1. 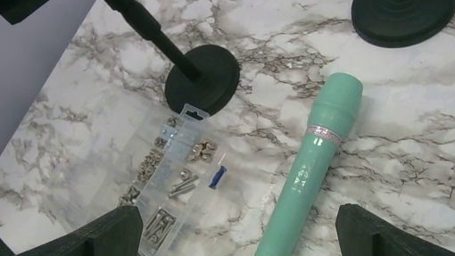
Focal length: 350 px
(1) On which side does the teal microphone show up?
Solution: Right
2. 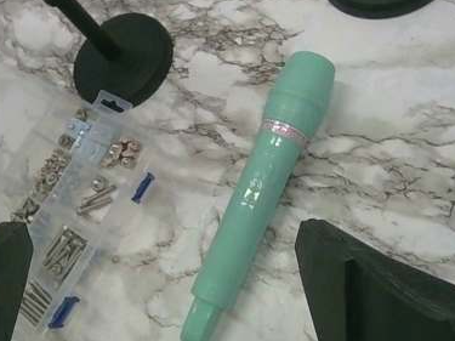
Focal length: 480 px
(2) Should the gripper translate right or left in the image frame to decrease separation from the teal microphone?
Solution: Right
